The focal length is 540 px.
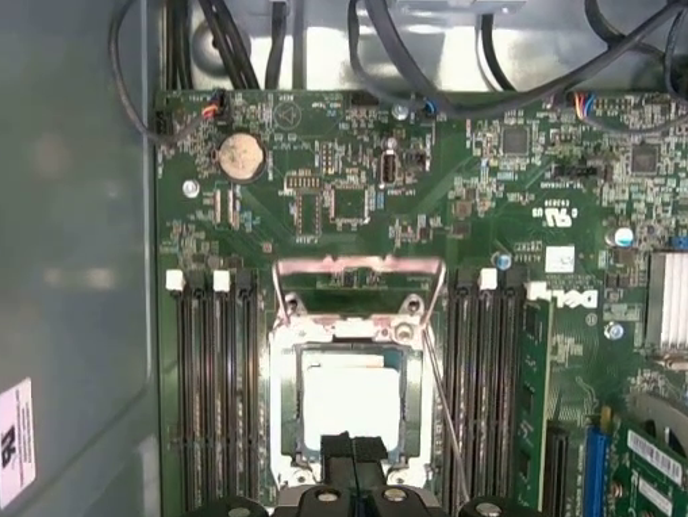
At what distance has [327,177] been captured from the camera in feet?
0.801

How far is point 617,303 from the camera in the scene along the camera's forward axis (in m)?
0.252

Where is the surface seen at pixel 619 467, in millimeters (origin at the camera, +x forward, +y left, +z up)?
(234, -119, -90)

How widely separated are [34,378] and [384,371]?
14.4 cm

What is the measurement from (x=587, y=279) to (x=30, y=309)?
0.742 ft

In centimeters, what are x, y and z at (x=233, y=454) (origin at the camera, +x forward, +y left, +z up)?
(25.4, 5.3, -9.3)

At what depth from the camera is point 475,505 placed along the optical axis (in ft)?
0.364

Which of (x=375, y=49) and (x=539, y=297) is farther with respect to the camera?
(x=375, y=49)

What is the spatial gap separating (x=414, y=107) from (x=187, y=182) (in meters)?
0.108

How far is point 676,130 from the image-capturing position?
0.801 ft

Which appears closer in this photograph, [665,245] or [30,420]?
[30,420]

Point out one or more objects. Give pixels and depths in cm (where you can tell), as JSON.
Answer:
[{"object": "cpu", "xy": [349, 397], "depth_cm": 24.6}, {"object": "thin wire lever", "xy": [442, 402]}]

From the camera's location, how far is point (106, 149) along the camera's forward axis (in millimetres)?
194

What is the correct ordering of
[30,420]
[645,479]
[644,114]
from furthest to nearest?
[644,114]
[645,479]
[30,420]

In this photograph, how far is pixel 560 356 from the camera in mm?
254

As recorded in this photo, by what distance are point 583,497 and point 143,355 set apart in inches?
8.60

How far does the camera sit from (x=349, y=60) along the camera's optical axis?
24.9 cm

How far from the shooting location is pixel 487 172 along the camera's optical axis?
245 mm
